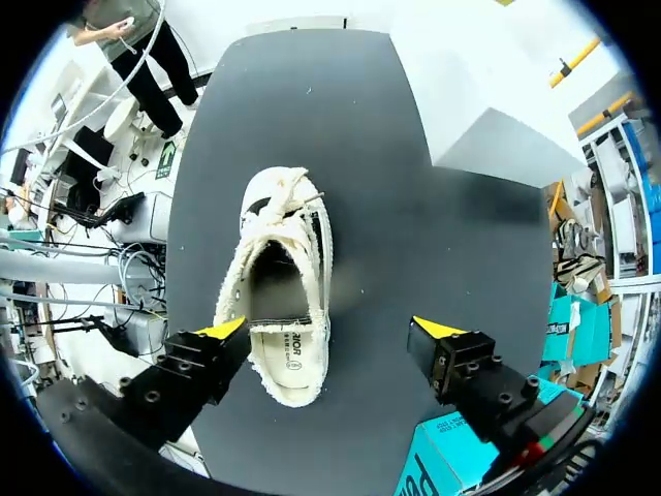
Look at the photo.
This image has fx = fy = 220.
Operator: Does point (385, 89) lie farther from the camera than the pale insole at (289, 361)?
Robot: yep
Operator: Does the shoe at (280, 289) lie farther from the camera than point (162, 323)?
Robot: nope
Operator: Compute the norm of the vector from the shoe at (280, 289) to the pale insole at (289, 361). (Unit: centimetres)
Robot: They're about 8.5 cm apart.
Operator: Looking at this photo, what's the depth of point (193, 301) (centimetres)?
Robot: Roughly 24.4 cm.
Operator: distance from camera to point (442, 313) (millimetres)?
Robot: Roughly 251 mm.
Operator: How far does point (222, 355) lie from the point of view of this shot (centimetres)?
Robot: It's roughly 8.5 cm from the lens.
